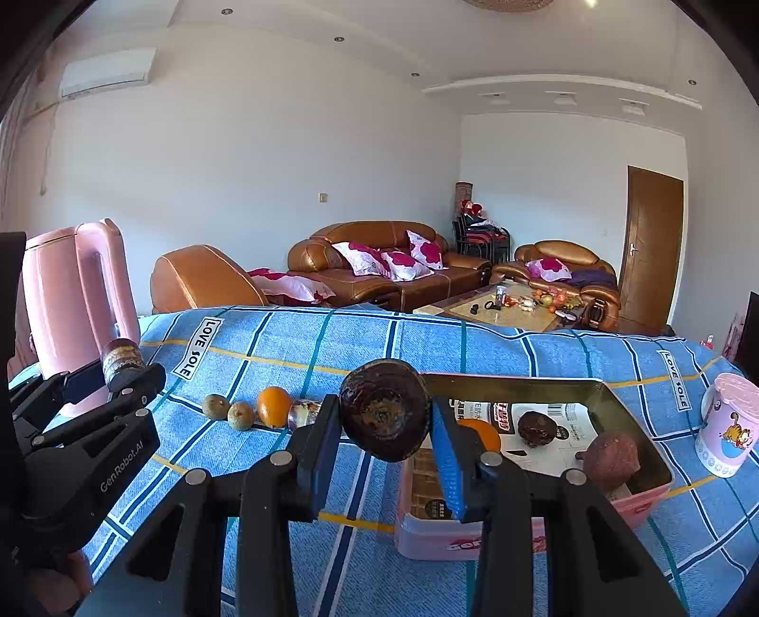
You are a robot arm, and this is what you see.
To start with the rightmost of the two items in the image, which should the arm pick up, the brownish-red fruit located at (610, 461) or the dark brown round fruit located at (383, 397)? the brownish-red fruit
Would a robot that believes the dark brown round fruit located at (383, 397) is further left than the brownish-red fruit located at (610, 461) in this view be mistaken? no
